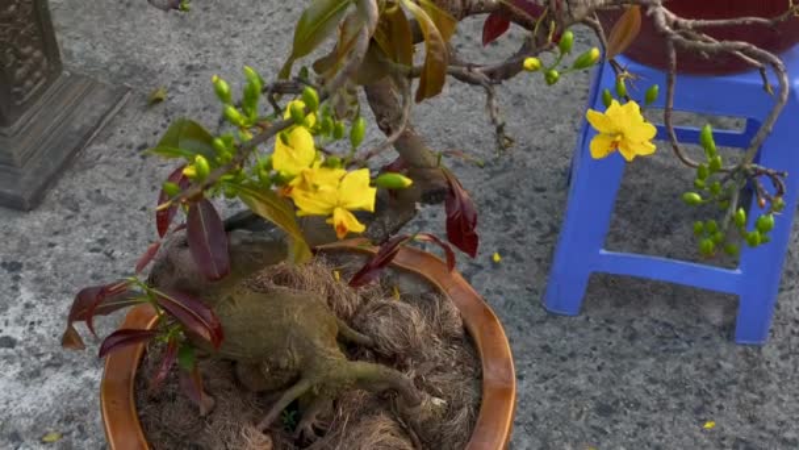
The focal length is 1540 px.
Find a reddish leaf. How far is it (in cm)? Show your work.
Pixel: (460, 217)
Edge pixels: (447, 170), (469, 255)
Span in the image = √((469 - 447)² + (255 - 170)²) = 88 px
Physical span ≈ 6.5 cm
Depth = focal length · physical span / span in the image = 1540 · 6.5 / 88 = 113.8 cm
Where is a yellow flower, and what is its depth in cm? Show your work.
Pixel: (335, 196)
Edge pixels: (292, 188), (373, 205)
Span in the image = √((373 - 292)² + (205 - 188)²) = 83 px
Physical span ≈ 4.8 cm
Depth = focal length · physical span / span in the image = 1540 · 4.8 / 83 = 89.1 cm
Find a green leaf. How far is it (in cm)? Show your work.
Pixel: (276, 217)
Edge pixels: (243, 184), (310, 255)
Span in the image = √((310 - 243)² + (255 - 184)²) = 98 px
Physical span ≈ 6.0 cm
Depth = focal length · physical span / span in the image = 1540 · 6.0 / 98 = 94.3 cm
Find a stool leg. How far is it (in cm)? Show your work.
Pixel: (582, 228)
Edge pixels: (560, 313), (593, 133)
Span in the image = √((593 - 560)² + (313 - 133)²) = 183 px
Physical span ≈ 19.2 cm
Depth = focal length · physical span / span in the image = 1540 · 19.2 / 183 = 161.6 cm
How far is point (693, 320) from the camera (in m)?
1.714
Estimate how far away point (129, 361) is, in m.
1.238
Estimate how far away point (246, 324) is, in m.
1.193
